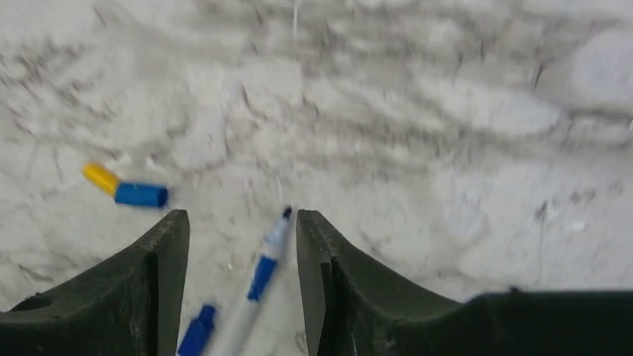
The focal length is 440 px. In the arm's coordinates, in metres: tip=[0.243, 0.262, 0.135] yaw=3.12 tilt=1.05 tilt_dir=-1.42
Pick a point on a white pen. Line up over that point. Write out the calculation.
White pen: pixel (232, 334)
Spot straight below the gripper: (305, 224)
Error right in the picture ≈ -0.044 m
Error up in the picture ≈ -0.063 m
Picture right, in the arm's axes = (cos(yaw), sin(yaw)) = (cos(3.12), sin(3.12)) = (-1.000, 0.022)
Picture up, in the arm's axes = (-sin(yaw), cos(yaw)) = (-0.022, -1.000)
Move = error right × picture right + error up × picture up = -0.044 × (-1.000, 0.022) + (-0.063) × (-0.022, -1.000) = (0.045, 0.062) m
Target = tip + move = (0.243, 0.262) + (0.045, 0.062) = (0.288, 0.324) m
Distance to move = √(0.045² + 0.062²) = 0.077 m
Already lined up (within 0.02 m)? 0.077 ≥ 0.02, so no
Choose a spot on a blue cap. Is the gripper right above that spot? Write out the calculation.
Blue cap: pixel (199, 329)
Spot straight below the gripper: (305, 224)
Error right in the picture ≈ -0.065 m
Error up in the picture ≈ -0.061 m
Picture right, in the arm's axes = (cos(yaw), sin(yaw)) = (cos(3.12), sin(3.12)) = (-1.000, 0.022)
Picture up, in the arm's axes = (-sin(yaw), cos(yaw)) = (-0.022, -1.000)
Move = error right × picture right + error up × picture up = -0.065 × (-1.000, 0.022) + (-0.061) × (-0.022, -1.000) = (0.066, 0.060) m
Target = tip + move = (0.243, 0.262) + (0.066, 0.060) = (0.309, 0.322) m
Distance to move = √(0.066² + 0.060²) = 0.089 m
Lined up (within 0.02 m)? 0.089 ≥ 0.02, so no
